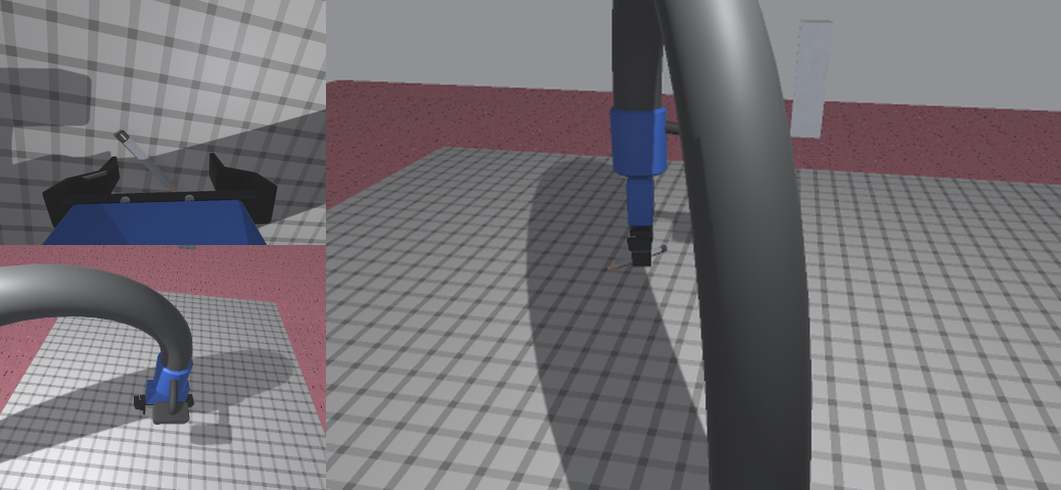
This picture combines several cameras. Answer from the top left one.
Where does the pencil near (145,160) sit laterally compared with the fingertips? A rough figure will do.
Left by 0.02 m
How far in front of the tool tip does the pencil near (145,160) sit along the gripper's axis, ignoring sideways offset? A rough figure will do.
Approx. 0.01 m
